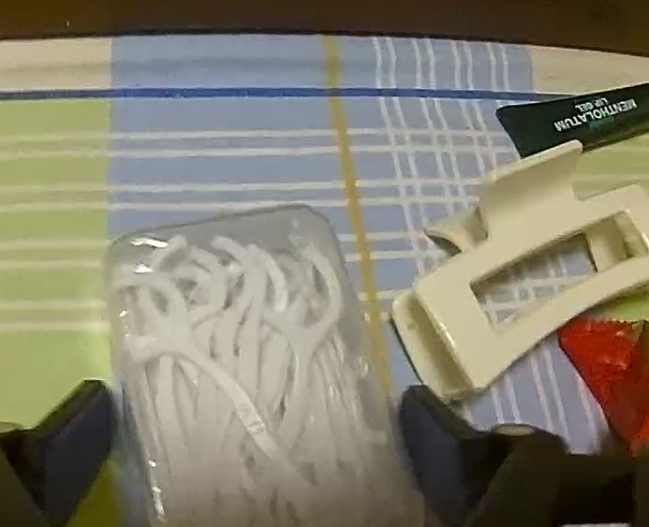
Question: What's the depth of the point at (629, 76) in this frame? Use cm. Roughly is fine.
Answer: 25

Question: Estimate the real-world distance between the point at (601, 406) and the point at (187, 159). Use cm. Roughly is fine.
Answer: 14

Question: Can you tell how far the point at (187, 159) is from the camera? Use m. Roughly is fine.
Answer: 0.19

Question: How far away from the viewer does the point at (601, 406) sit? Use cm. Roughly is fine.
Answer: 19

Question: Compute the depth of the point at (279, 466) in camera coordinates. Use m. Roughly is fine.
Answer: 0.13

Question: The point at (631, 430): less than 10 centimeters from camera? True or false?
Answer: False

